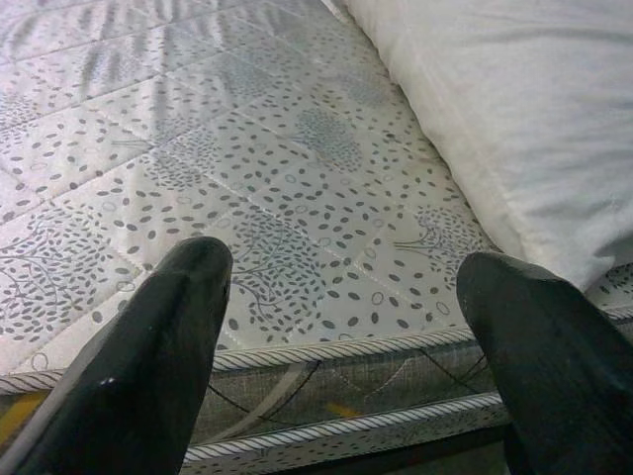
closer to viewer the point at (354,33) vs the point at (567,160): point at (567,160)
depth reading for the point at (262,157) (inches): 15.0
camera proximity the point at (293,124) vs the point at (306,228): point at (306,228)
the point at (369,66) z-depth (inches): 22.5
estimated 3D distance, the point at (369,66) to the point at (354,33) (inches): 4.3
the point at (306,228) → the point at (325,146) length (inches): 4.8
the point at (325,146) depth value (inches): 16.3
